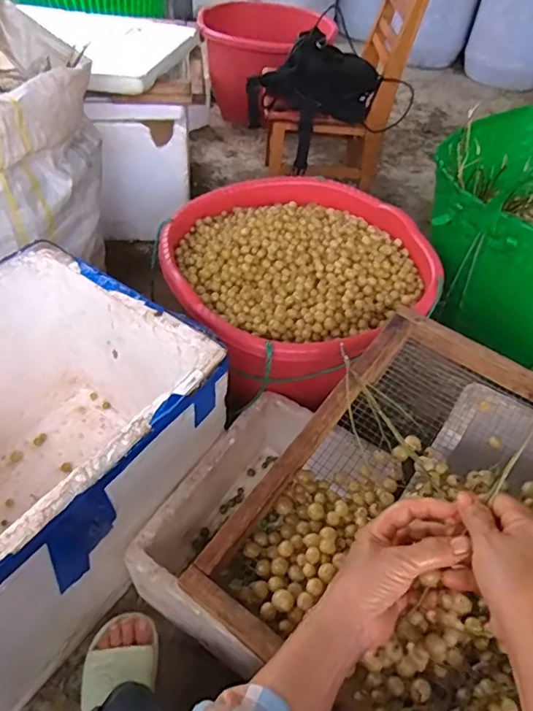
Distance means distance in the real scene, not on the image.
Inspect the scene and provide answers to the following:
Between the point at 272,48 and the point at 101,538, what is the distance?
1.770 m

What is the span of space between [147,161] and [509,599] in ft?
3.749

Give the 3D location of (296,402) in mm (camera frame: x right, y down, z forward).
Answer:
(48, 77, 848)

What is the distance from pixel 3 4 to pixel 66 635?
3.258 ft

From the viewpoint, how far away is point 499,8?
210.6cm

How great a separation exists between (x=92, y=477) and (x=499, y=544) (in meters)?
0.390

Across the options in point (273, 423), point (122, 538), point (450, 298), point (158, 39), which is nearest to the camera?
point (122, 538)

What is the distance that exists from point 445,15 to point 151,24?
144.8cm

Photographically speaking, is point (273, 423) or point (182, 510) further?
point (273, 423)

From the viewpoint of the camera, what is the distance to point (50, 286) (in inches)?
31.47

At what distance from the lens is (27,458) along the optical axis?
0.894 metres

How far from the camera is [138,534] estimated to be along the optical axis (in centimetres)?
68.6

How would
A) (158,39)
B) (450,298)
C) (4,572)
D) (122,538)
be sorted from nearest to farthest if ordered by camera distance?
(4,572) → (122,538) → (450,298) → (158,39)

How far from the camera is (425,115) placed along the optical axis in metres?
1.988

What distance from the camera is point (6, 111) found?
775mm

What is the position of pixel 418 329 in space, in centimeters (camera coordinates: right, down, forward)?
(21.0, -3.6, 71.5)

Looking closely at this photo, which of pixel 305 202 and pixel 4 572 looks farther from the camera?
pixel 305 202

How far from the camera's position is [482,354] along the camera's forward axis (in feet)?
2.252

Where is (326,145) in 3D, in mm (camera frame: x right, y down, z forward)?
(201, -707, 1747)

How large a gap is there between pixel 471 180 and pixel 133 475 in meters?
0.870

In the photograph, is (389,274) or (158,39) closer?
(389,274)

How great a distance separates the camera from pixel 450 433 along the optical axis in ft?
2.137

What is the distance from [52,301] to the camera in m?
0.821
